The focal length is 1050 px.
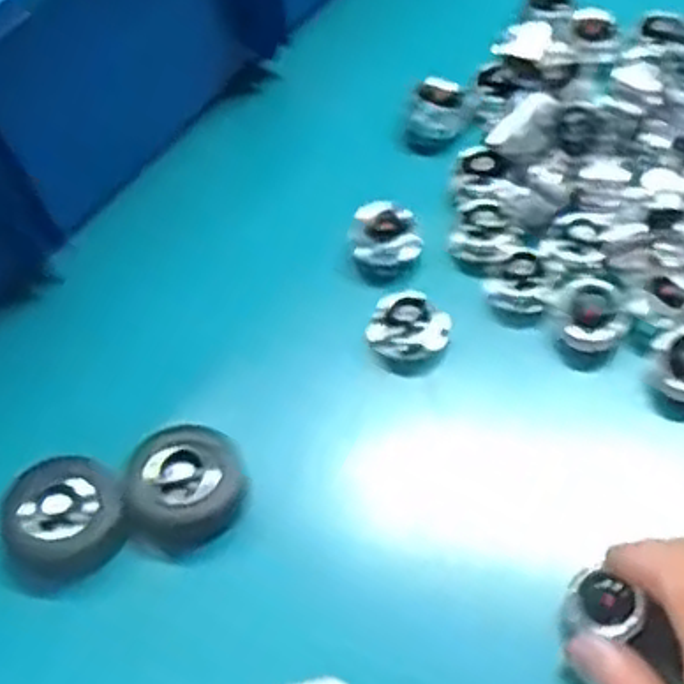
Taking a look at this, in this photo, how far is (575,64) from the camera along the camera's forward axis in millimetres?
427

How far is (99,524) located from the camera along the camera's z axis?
34.3cm

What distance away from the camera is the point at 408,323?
0.373m

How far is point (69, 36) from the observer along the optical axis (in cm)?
37.4

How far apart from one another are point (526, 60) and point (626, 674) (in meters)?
0.244

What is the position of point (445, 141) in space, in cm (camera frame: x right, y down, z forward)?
(4.2, -7.9, 42.9)

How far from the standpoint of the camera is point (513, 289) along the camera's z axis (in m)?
0.380

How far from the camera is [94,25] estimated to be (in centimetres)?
38.3

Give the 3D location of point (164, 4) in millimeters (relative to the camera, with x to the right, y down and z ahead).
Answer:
(-63, -122, 413)

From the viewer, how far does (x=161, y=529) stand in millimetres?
340

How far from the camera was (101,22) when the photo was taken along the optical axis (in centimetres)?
38.6

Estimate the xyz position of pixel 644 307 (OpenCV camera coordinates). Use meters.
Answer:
(0.107, -0.012, 0.366)

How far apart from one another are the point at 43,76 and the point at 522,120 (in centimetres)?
17.1

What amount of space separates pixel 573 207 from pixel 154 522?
18.9 centimetres

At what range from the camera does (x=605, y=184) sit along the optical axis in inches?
15.48
